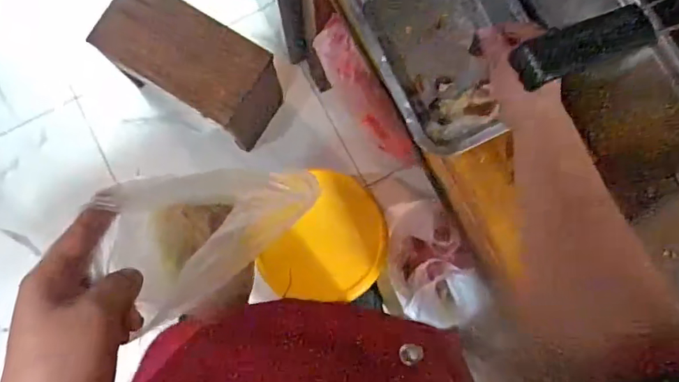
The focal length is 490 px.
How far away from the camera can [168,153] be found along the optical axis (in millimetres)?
1344

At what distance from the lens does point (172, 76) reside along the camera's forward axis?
117.8 centimetres

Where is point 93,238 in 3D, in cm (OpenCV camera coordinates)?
(-17.0, 3.3, 33.9)

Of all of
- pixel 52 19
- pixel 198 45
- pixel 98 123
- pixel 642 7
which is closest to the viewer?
pixel 642 7

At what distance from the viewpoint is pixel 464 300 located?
1029mm

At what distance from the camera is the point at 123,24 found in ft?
3.764

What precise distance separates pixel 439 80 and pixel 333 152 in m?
0.808

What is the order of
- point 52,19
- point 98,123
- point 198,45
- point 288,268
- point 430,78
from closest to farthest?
1. point 430,78
2. point 288,268
3. point 198,45
4. point 98,123
5. point 52,19

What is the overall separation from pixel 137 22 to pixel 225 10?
2.127 ft

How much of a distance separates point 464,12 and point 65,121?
3.920ft

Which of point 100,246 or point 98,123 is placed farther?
point 98,123

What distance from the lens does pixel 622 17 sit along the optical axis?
46.9 cm

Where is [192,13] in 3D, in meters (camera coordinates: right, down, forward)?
(-0.341, -0.411, 1.145)

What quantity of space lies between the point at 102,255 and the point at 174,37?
939 mm

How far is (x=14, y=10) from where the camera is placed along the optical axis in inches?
58.10

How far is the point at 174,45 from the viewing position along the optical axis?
1164mm

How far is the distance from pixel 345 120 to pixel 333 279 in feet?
1.659

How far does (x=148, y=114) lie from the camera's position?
4.411ft

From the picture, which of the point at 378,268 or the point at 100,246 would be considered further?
the point at 378,268

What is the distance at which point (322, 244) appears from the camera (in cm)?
103.6

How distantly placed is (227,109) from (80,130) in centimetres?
51.2

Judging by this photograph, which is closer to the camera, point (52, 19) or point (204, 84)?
point (204, 84)

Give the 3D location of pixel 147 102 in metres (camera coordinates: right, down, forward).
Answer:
(-0.522, -0.240, 1.339)
